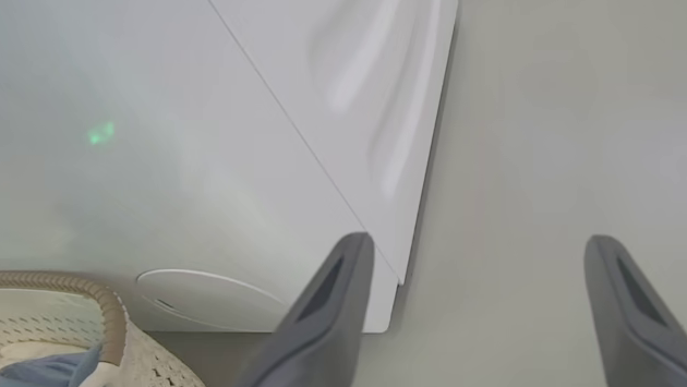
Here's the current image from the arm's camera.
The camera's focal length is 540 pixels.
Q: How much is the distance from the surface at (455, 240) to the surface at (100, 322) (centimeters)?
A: 27.6 cm
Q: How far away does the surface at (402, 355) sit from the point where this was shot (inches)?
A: 16.7 in
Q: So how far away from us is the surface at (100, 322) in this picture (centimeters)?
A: 42.5 cm
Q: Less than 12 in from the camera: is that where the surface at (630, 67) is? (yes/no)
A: no
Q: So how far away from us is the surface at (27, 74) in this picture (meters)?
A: 0.247 m
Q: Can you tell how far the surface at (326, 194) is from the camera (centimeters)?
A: 35.4 cm
